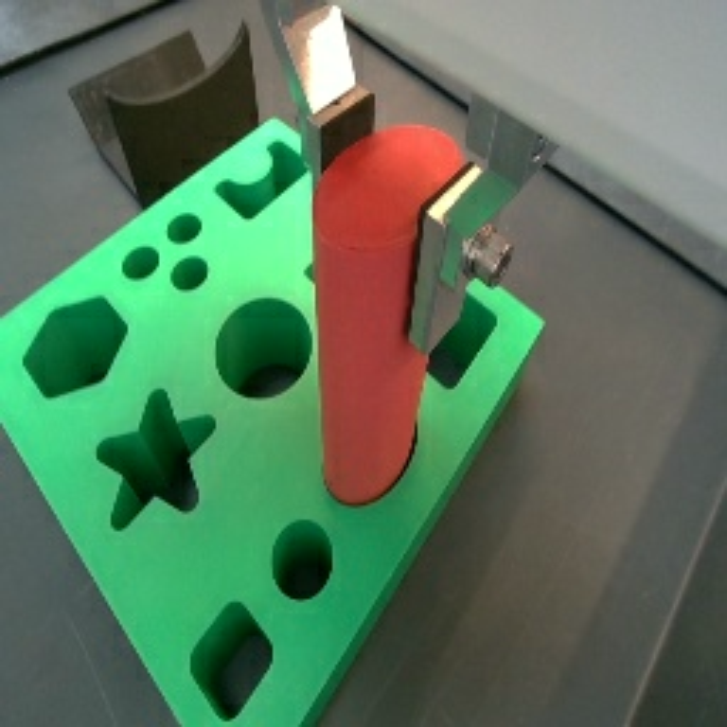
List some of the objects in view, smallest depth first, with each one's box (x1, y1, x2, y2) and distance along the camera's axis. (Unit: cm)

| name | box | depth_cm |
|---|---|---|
| green shape sorting board | [0, 122, 542, 727] | 23.2 |
| black curved bracket | [68, 26, 258, 207] | 33.2 |

